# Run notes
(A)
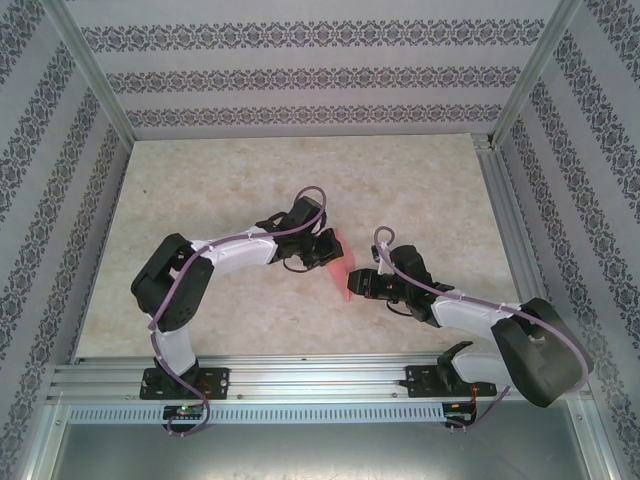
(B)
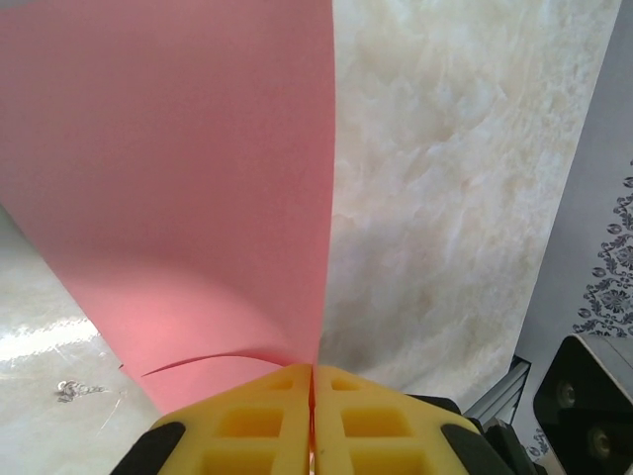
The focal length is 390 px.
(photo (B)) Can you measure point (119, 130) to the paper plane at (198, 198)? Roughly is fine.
3 cm
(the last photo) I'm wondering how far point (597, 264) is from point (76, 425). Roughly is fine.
60 cm
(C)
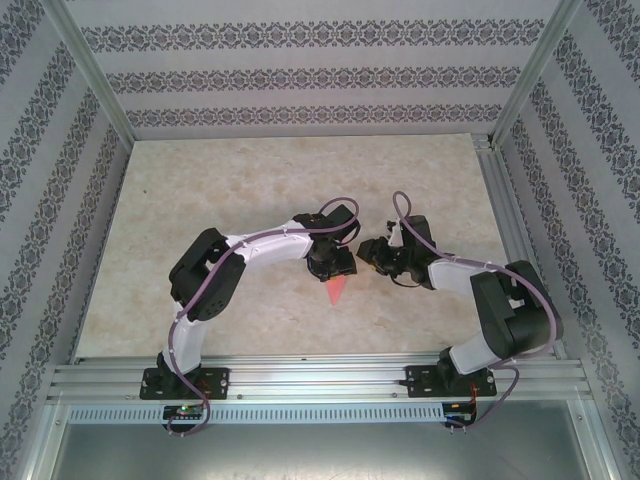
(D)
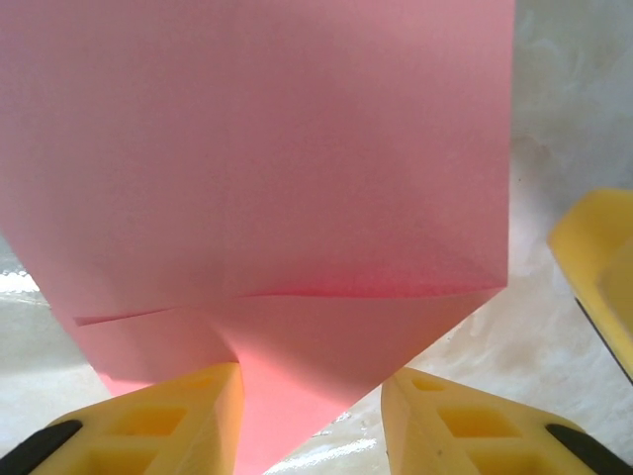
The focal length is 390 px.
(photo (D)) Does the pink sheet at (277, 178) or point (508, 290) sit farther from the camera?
Point (508, 290)
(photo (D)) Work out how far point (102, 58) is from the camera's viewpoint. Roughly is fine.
7 cm
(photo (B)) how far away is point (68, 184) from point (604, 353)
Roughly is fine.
16 cm
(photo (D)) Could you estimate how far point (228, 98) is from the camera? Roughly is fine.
8 cm
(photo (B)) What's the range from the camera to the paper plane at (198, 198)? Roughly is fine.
13 cm
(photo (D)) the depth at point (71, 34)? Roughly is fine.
7 cm
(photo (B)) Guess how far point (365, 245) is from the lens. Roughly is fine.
21 cm
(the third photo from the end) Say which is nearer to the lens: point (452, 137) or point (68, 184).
Point (68, 184)
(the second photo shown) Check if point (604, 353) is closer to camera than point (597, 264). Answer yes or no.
Yes
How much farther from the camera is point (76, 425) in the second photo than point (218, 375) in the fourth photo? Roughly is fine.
4 cm
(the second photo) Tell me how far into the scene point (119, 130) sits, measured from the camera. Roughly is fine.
11 cm
